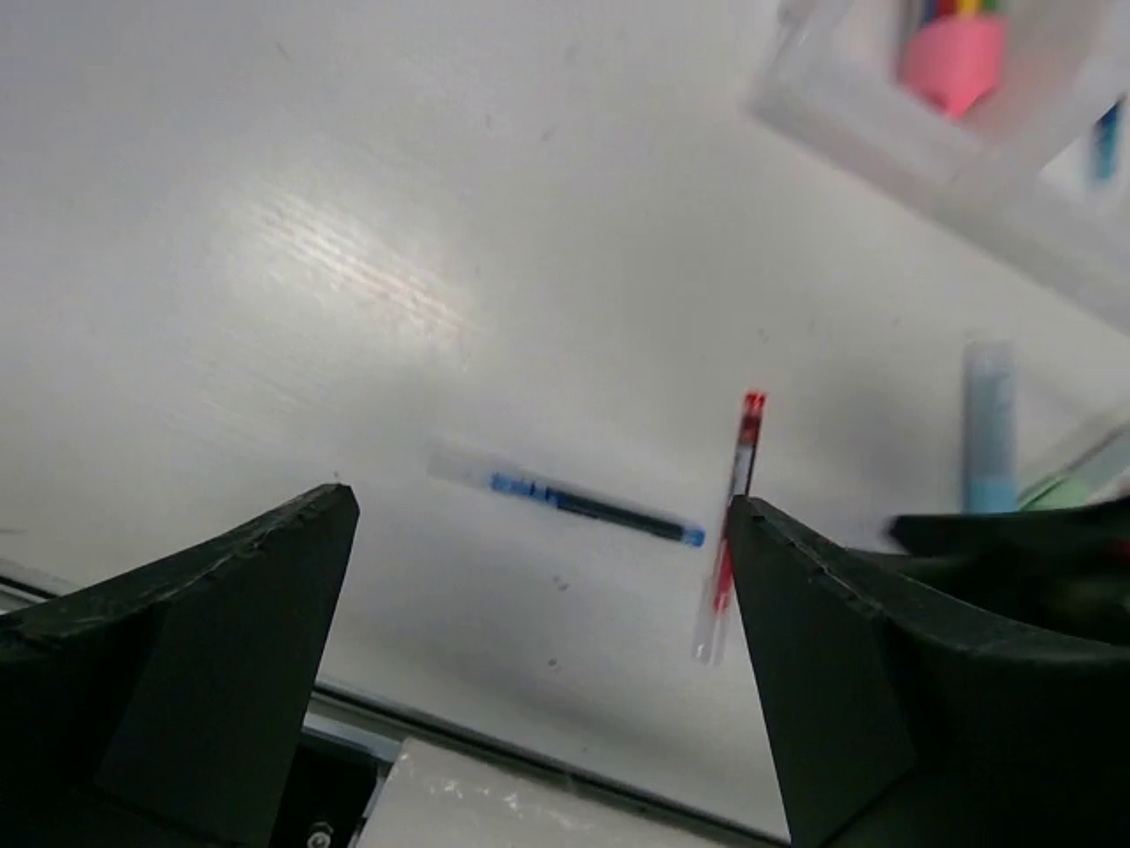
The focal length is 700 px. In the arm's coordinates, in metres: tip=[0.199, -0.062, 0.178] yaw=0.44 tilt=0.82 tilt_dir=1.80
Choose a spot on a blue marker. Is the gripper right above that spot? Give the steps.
Blue marker: at (461, 467)
Spot straight below the gripper: (467, 432)
Offset right in the image ≈ -0.003 m
Offset up in the image ≈ -0.016 m
Image right, in the arm's axes = (cos(yaw), sin(yaw)) = (cos(0.44), sin(0.44)) = (0.905, 0.426)
Image up, in the arm's axes = (-sin(yaw), cos(yaw)) = (-0.426, 0.905)
Move = offset right * image right + offset up * image up = -0.003 * (0.905, 0.426) + (-0.016) * (-0.426, 0.905) = (0.004, -0.016) m
Goal = tip + move = (0.199, -0.062) + (0.004, -0.016) = (0.203, -0.078) m
Length of the move = sqrt(0.004^2 + (-0.016)^2) = 0.016 m
Lined up (within 0.02 m)? 0.016 < 0.02, so yes
